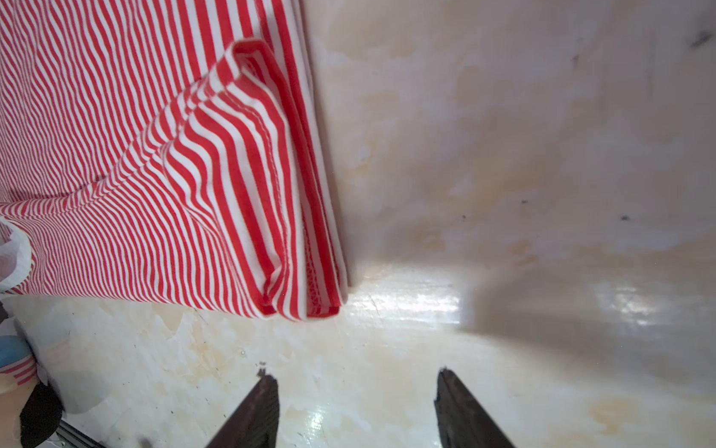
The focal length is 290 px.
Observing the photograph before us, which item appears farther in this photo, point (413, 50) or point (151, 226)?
point (151, 226)

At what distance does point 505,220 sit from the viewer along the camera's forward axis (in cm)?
9.3

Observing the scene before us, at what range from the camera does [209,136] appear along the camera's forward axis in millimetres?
130

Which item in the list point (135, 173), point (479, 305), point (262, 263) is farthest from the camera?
point (135, 173)

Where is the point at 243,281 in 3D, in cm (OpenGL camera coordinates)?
(-5.6, -2.7, -14.1)

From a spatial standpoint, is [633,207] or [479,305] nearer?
[633,207]

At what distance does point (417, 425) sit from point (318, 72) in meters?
0.150

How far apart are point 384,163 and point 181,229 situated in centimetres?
13.8

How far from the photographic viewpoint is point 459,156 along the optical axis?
95 millimetres

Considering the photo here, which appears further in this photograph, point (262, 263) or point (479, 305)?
point (262, 263)

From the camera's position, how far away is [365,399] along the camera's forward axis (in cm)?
14.5

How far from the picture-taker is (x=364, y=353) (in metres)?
0.137

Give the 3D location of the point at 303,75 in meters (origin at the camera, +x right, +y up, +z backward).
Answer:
(-0.021, 0.053, -0.110)

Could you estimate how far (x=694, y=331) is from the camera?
0.258ft

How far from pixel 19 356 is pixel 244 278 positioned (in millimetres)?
606

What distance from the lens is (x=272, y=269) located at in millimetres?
132

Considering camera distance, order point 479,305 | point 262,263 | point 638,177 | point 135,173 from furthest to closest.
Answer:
point 135,173, point 262,263, point 479,305, point 638,177

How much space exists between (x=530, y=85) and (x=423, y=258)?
0.203 feet

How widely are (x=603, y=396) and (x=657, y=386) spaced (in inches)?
0.55

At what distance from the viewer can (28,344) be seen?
480 mm

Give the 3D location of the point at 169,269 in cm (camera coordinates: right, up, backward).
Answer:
(-12.7, -2.9, -19.3)

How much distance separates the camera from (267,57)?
0.356 feet

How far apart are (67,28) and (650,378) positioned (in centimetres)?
32.3
